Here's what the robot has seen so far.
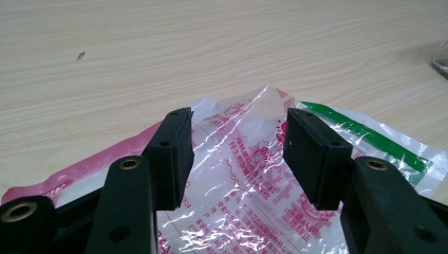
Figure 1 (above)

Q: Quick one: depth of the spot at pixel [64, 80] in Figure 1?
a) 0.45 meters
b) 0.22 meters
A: b
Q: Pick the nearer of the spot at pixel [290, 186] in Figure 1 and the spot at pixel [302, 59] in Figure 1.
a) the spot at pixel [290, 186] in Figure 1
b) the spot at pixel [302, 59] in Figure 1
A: a
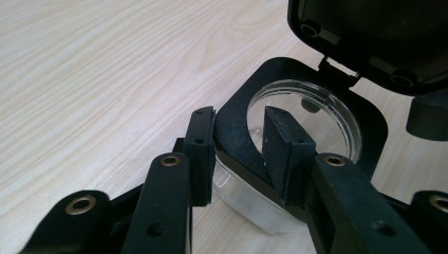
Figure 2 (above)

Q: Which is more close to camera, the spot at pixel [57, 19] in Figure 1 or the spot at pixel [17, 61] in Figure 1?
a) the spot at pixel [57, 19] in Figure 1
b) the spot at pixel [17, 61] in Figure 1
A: b
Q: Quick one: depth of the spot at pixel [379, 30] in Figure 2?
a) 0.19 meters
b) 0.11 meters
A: b
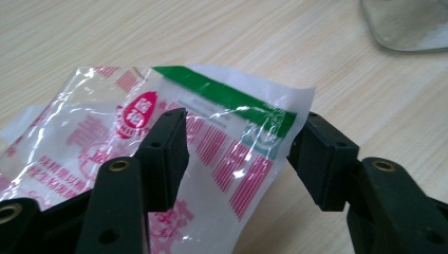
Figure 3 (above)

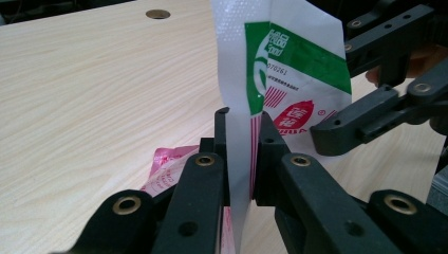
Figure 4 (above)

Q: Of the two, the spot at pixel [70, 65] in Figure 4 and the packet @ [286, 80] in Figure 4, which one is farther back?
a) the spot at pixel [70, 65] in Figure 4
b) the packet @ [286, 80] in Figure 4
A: a
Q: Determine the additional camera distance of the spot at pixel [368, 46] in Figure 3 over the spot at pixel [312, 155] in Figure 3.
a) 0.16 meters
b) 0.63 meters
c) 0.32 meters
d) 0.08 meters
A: d
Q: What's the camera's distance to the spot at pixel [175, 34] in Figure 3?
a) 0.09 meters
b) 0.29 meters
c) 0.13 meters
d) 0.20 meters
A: d
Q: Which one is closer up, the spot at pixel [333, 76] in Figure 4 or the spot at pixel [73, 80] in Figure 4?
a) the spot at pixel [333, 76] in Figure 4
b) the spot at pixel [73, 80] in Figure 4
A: a
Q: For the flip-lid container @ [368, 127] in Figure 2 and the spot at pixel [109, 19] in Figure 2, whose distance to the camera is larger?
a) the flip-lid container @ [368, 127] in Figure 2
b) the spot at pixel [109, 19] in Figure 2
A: b
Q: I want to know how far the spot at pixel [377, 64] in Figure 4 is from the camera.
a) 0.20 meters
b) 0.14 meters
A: b
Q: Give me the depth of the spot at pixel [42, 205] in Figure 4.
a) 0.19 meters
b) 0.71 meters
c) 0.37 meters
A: a
